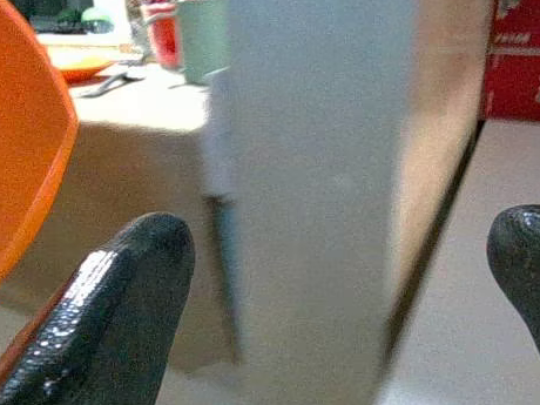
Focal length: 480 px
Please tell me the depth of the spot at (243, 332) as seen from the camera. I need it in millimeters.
302

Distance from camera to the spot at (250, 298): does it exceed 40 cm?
No

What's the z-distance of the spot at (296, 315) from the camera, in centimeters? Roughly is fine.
27

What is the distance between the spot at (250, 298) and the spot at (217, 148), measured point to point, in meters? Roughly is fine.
0.09

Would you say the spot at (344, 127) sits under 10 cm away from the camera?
No

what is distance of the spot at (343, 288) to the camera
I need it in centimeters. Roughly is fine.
25

